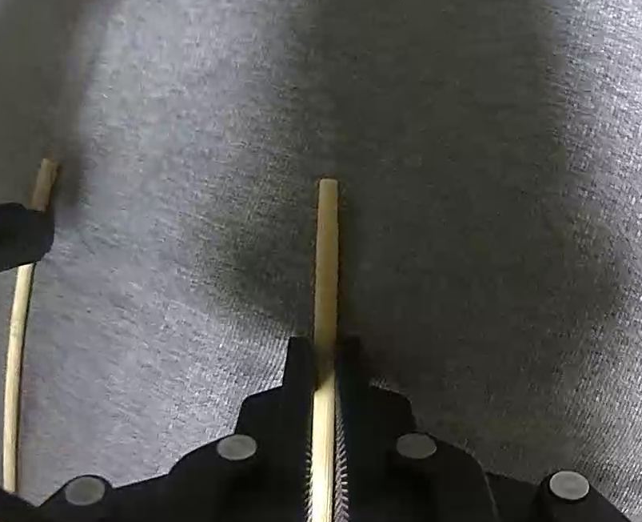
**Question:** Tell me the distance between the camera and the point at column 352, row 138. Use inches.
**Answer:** About 4.6 in

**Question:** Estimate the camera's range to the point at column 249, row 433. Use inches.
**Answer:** About 3.4 in

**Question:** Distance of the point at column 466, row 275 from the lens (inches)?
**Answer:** About 4.3 in

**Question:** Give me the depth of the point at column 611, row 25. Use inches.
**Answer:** About 3.9 in

